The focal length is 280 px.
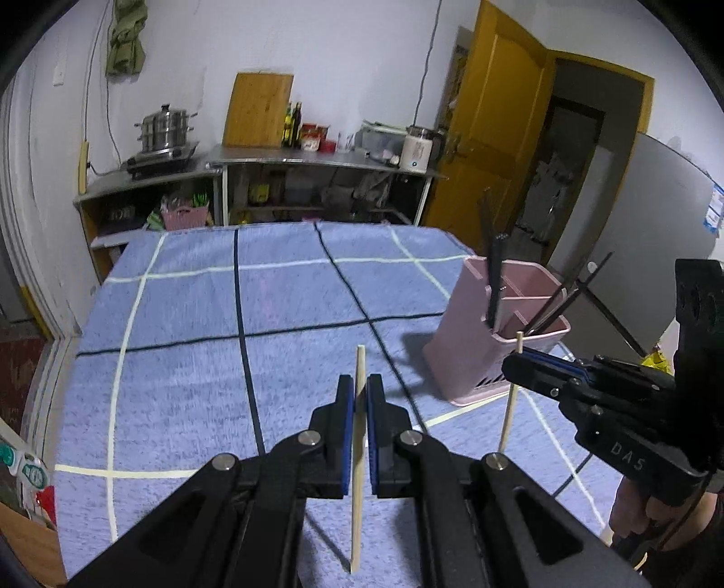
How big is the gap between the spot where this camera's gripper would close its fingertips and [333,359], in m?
0.189

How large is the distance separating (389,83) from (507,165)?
0.935 m

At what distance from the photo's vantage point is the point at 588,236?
2.067 m

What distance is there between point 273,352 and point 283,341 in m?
0.021

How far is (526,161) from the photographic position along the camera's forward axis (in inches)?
59.83

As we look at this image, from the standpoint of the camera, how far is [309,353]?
31.6 centimetres

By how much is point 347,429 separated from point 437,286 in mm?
427

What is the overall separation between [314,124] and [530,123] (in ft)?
4.699

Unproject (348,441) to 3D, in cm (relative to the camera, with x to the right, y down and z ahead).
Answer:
(-0.3, 4.1, 8.1)

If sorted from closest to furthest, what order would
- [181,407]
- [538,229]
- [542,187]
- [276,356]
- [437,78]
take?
[181,407] < [276,356] < [437,78] < [542,187] < [538,229]

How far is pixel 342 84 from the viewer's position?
117.7cm

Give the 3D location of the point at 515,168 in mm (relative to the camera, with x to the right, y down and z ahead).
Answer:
(1103, -995, 1542)

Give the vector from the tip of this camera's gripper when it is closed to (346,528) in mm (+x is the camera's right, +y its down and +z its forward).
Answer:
(-9, 146, 49)

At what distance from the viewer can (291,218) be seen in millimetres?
1528

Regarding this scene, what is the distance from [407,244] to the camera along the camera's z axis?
582 millimetres

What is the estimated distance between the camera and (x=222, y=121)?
110.0 cm

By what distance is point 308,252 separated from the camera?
0.482 metres

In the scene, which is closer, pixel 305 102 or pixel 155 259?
pixel 155 259

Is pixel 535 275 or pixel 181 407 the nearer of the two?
pixel 181 407

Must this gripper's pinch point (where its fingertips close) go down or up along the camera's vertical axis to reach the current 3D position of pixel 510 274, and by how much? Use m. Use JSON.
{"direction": "up", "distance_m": 0.079}

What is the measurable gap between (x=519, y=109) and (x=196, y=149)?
6.430 feet

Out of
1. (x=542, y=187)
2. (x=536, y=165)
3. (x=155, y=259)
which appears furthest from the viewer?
(x=542, y=187)

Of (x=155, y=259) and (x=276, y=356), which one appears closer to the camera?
(x=276, y=356)

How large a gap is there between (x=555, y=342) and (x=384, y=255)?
34.7 cm

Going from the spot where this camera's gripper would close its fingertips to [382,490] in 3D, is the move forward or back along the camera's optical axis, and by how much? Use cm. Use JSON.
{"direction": "back", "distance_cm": 6.6}

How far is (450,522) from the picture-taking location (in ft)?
0.152

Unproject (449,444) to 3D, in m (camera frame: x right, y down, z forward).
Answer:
(0.095, 0.138, 0.254)
